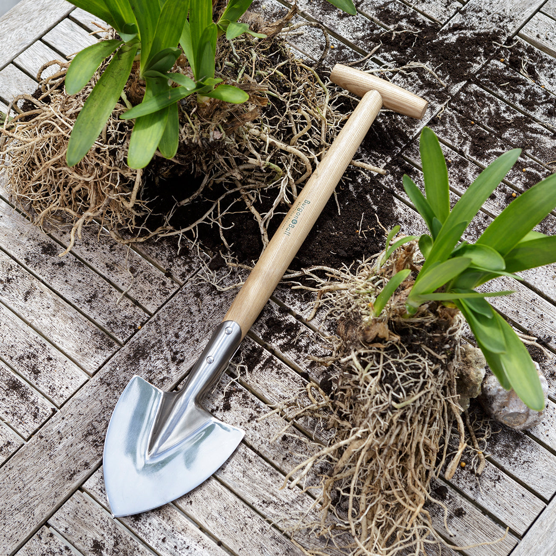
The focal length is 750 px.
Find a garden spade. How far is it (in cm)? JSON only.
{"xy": [180, 418], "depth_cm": 85.7}
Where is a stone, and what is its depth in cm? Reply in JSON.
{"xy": [510, 403], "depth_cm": 84.7}
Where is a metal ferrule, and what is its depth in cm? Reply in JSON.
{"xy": [212, 360], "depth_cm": 85.3}
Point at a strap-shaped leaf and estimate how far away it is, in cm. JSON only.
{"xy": [100, 104], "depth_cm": 75.6}
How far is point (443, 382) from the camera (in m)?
0.77
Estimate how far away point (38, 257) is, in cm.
93.1
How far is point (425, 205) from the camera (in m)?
0.75
